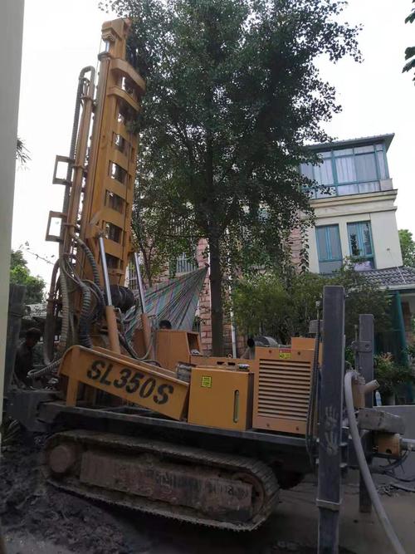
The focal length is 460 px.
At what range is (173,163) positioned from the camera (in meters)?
9.05

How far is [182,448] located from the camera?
4.64 metres

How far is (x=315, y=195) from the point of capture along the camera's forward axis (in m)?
18.2

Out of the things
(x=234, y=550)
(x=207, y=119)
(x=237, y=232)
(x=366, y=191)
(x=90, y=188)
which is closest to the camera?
(x=234, y=550)

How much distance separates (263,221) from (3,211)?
7.65 m

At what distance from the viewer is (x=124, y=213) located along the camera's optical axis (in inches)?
261

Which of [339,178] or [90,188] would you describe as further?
[339,178]

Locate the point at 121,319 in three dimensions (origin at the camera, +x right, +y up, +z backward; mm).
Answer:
(-1105, -544, -5949)

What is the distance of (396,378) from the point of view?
11805mm

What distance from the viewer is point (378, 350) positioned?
14250 millimetres

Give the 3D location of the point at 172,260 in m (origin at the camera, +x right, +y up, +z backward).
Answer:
(-0.88, 0.41, -11.52)

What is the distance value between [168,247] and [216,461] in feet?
24.1

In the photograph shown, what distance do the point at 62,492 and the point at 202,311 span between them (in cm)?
1254

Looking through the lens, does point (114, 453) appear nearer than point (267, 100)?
Yes

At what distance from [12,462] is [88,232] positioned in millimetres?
2894

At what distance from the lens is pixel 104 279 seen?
589 cm

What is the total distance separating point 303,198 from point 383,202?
9782 millimetres

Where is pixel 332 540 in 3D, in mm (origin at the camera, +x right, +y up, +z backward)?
(991, -2087, -3670)

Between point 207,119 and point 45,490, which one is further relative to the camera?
point 207,119

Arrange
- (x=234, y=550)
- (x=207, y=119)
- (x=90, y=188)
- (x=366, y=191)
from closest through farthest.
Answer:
(x=234, y=550), (x=90, y=188), (x=207, y=119), (x=366, y=191)

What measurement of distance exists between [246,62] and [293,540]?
7.28 meters

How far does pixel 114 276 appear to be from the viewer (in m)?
6.37

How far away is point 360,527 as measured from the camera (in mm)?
5016
